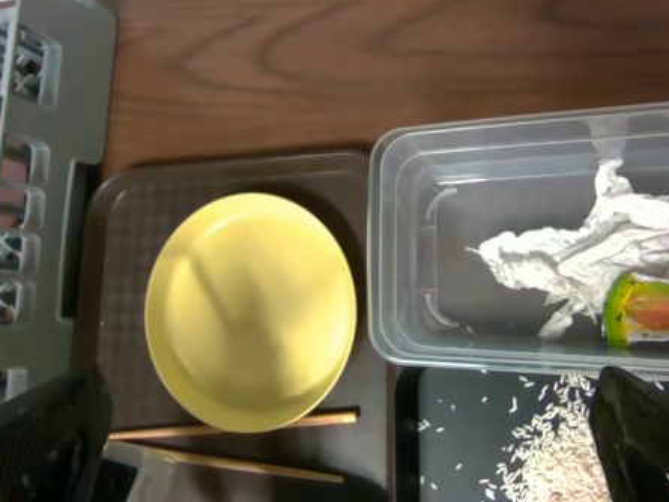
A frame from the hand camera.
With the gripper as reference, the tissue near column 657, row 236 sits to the right.
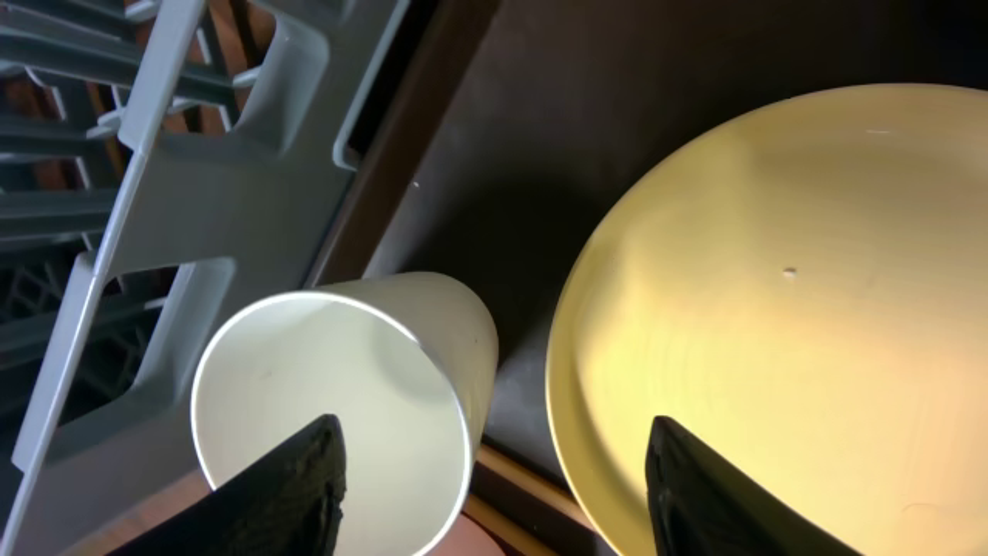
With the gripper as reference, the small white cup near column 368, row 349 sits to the left.
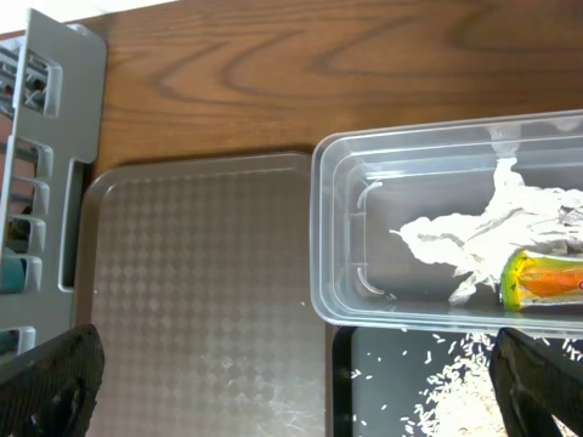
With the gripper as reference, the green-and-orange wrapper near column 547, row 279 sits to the right.
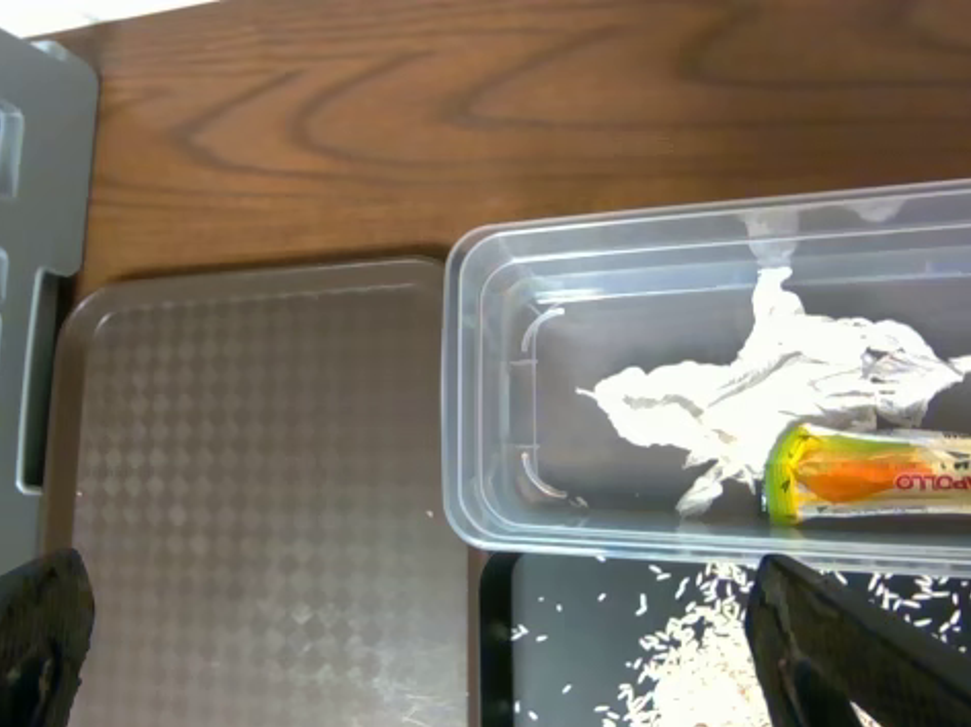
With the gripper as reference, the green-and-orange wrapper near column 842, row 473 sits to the right.
